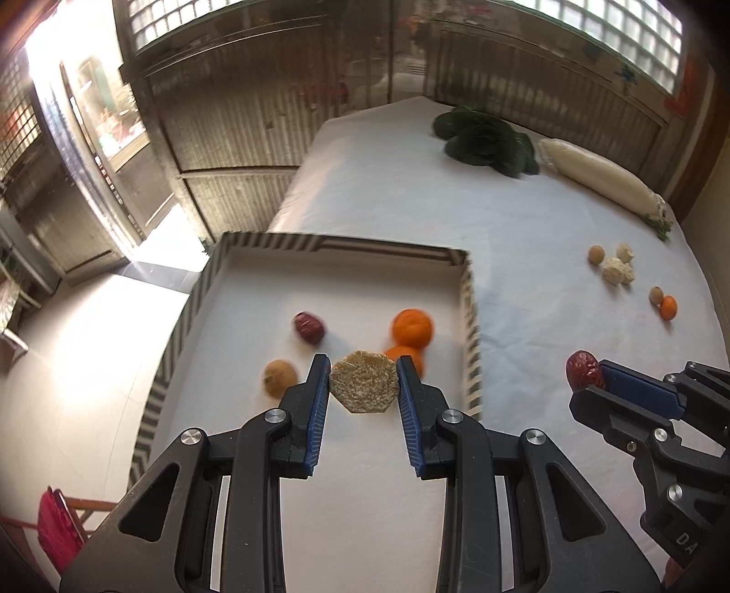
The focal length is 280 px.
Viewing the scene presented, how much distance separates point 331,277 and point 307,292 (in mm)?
25

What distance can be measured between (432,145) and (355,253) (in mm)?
281

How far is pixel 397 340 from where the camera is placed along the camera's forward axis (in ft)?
0.647

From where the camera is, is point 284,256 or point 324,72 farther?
point 324,72

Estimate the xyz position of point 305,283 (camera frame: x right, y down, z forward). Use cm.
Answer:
(-4.9, -1.3, 24.5)

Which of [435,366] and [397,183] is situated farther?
[397,183]

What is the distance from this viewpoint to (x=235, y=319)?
0.741 ft

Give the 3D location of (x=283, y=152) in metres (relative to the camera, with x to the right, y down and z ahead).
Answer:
(-0.220, -0.408, 0.692)

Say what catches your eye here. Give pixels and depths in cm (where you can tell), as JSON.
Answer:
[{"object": "long white radish", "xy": [597, 175]}, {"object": "small brown fruit", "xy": [278, 376], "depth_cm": 17.5}, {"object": "tan hexagonal cake", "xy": [363, 382], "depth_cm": 10.7}, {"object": "brown round fruit", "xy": [596, 254], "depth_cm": 24.8}, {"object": "small orange", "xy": [668, 306]}, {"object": "striped-rim tray", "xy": [469, 328], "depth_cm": 19.4}]

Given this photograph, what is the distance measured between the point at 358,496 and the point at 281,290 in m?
0.178

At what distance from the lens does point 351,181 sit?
0.333 m

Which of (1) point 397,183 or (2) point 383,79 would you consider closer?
(1) point 397,183

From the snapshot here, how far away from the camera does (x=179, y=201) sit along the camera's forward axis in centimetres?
91.3

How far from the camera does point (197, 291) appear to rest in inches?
8.18

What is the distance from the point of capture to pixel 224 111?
1.923ft

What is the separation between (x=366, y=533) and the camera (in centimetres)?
13.6

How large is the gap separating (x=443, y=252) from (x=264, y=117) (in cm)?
66.2

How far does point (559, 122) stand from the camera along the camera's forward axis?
16.75 inches
